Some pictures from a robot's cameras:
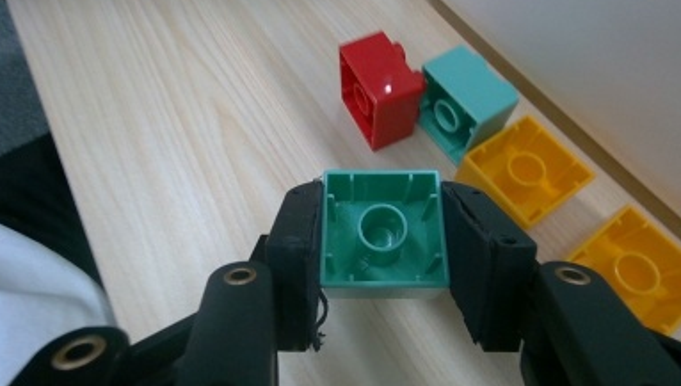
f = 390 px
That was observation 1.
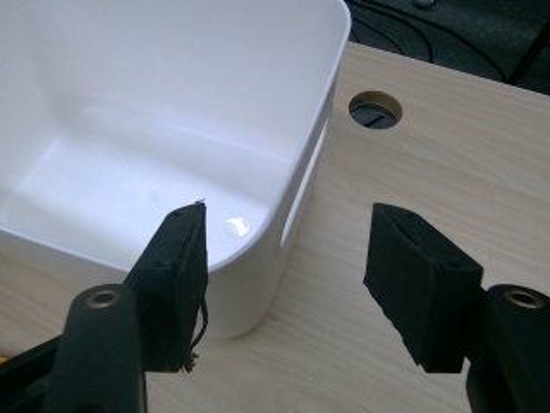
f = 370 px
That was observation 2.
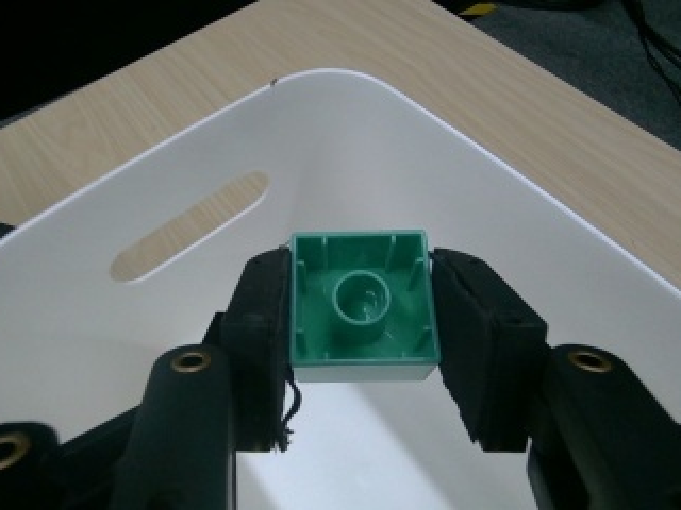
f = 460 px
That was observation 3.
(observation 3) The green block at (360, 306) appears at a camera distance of 10 cm.
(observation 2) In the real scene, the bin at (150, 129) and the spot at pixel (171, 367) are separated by 29 cm, point to point.
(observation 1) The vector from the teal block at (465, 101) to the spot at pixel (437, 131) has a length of 3 cm.
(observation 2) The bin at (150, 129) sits 33 cm from the camera.
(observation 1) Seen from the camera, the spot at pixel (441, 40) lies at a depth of 18 cm.
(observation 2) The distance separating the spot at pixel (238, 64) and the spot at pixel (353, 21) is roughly 137 cm.
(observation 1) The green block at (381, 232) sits 11 cm from the camera.
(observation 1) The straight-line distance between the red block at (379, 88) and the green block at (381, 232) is 6 cm.
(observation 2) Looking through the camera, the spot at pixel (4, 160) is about 28 cm away.
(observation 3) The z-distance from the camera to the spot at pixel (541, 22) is 147 cm.
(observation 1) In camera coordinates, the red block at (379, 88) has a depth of 13 cm.
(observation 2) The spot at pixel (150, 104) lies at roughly 33 cm from the camera.
